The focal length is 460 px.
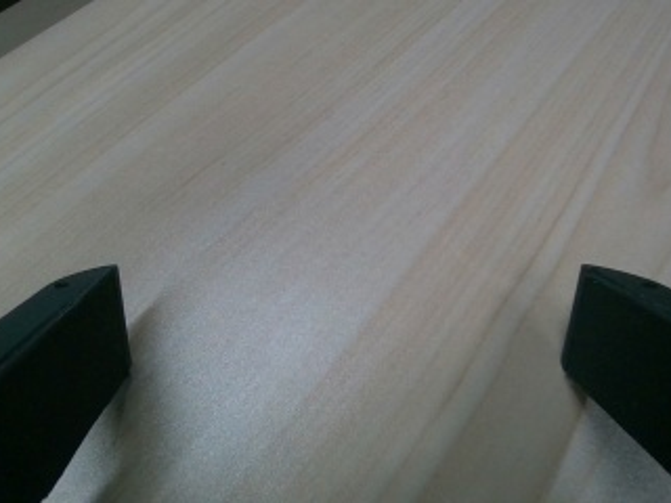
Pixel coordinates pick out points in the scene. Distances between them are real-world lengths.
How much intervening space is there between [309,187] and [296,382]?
0.04 metres

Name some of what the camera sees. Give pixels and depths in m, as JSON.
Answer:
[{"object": "table", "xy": [328, 210], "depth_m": 0.094}]

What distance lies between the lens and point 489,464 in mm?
73

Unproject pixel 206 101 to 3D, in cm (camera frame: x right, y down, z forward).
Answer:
(-3.1, -3.6, 10.8)

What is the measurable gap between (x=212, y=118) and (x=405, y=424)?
0.08 metres

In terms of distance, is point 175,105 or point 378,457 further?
point 175,105

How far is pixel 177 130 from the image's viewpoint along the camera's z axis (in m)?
0.10

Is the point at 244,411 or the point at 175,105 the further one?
the point at 175,105

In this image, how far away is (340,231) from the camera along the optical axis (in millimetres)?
92

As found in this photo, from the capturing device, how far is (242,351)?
0.08m

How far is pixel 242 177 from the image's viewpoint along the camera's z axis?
0.320ft

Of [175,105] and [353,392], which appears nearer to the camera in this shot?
[353,392]

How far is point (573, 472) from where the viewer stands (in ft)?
0.24

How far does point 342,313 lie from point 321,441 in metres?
0.02

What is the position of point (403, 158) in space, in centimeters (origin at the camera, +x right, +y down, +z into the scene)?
(1.5, -2.0, 10.1)

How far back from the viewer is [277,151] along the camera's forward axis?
0.10 metres

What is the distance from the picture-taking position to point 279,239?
0.09 m
